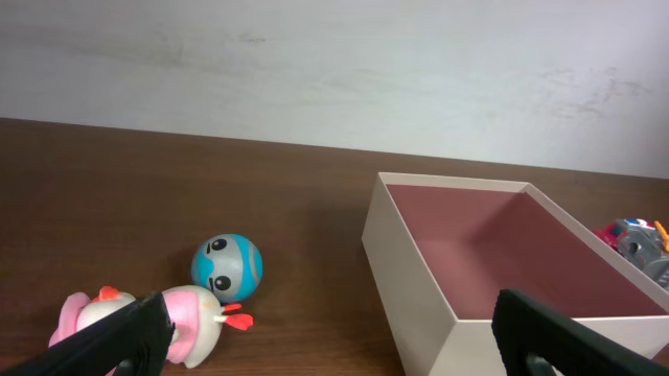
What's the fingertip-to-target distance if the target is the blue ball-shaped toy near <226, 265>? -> Approximately 0.195 meters.
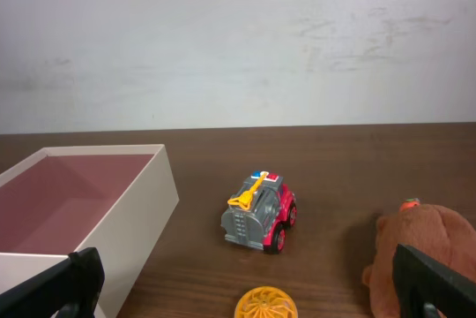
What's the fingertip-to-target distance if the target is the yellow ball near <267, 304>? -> Approximately 0.170 meters.
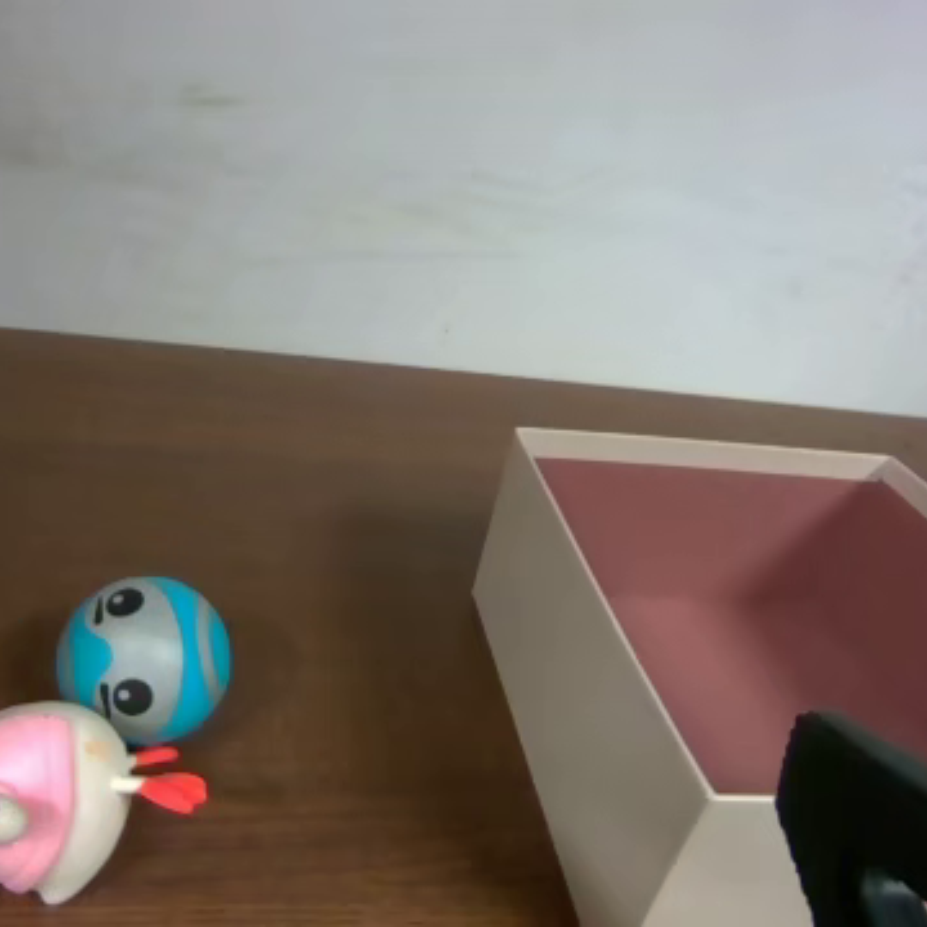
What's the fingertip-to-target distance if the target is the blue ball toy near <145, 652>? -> Approximately 0.194 meters.
